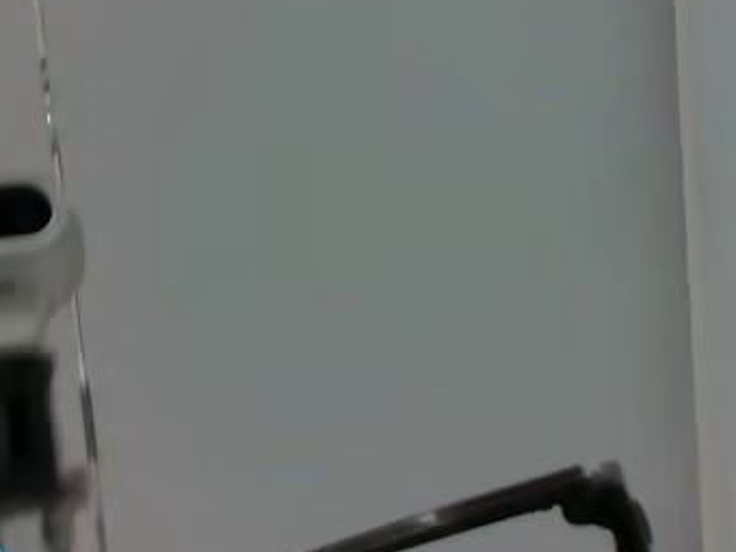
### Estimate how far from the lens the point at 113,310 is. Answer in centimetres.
Close to 76 centimetres.

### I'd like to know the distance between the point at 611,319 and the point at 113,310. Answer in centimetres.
They're about 31 centimetres apart.

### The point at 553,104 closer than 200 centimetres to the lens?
yes

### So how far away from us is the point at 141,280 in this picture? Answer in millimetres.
Estimated at 764 millimetres.

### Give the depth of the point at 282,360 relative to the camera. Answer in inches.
I'd estimate 31 inches.

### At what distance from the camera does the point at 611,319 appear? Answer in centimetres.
I'd estimate 84 centimetres.

